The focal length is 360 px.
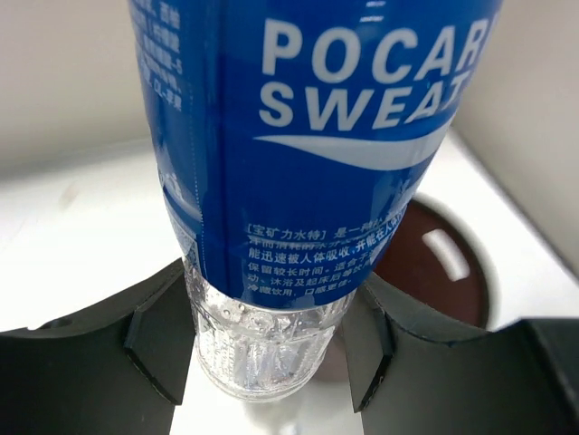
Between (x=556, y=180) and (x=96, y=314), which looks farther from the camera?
(x=556, y=180)

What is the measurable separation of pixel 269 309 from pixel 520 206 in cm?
96.2

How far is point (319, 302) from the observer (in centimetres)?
8.6

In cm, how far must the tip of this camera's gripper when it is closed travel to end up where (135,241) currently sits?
47.6

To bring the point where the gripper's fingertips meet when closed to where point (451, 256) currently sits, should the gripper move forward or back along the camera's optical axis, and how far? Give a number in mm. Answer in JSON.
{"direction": "forward", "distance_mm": 251}

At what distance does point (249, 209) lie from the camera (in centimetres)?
6.4

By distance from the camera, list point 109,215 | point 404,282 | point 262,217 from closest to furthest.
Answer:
1. point 262,217
2. point 404,282
3. point 109,215

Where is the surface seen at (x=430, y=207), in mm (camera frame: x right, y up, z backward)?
(164, 15, -393)

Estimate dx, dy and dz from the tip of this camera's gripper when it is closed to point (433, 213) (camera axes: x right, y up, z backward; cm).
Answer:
(17.4, 2.5, -24.4)

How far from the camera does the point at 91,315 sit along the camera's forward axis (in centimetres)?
7.7

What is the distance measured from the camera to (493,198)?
0.771 meters

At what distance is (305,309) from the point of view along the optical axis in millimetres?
88

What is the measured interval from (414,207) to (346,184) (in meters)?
0.364

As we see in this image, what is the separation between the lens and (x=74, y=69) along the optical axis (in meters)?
0.518

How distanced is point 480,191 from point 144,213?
2.270ft

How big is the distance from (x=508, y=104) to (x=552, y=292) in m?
0.422

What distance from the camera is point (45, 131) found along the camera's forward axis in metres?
0.578

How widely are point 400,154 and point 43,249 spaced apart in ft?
1.995

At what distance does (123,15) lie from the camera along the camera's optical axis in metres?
0.488

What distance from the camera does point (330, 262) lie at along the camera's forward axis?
0.244 feet

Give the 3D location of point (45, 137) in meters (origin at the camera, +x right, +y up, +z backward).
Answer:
(-0.396, 0.139, -0.587)

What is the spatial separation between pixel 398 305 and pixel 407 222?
0.344 metres

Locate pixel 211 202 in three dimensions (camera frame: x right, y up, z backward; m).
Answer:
(-0.013, 0.003, -0.066)

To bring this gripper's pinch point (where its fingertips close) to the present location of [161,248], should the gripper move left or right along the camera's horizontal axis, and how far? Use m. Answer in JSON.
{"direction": "left", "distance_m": 0.188}

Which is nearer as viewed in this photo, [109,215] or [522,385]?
[522,385]

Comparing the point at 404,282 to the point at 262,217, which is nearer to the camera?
the point at 262,217

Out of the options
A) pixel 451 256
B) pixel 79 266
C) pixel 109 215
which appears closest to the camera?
pixel 451 256
